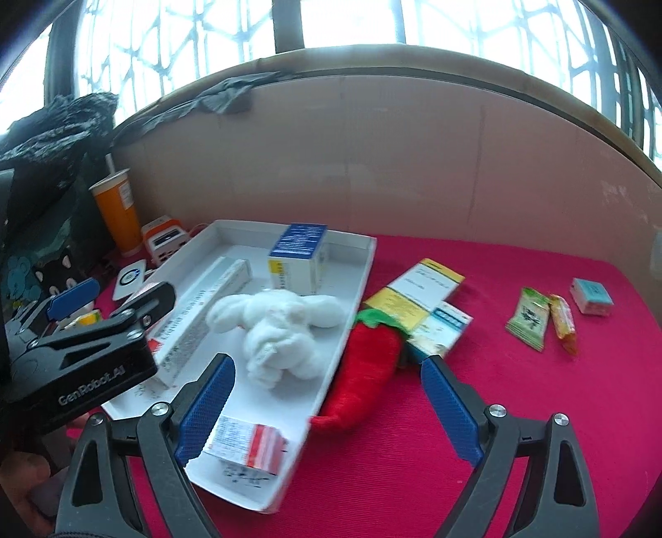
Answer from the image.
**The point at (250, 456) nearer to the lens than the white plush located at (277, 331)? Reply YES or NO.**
YES.

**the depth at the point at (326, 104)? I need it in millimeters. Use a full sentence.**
In camera coordinates, the point at (326, 104) has a depth of 290 mm.

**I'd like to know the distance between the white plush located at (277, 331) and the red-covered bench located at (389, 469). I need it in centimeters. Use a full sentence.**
The white plush located at (277, 331) and the red-covered bench located at (389, 469) sit about 13 cm from each other.

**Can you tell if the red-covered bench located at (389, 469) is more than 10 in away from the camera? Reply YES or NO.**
NO.

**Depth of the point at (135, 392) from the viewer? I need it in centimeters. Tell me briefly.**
The point at (135, 392) is at a depth of 19 cm.

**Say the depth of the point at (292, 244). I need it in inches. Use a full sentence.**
The point at (292, 244) has a depth from the camera of 11 in.

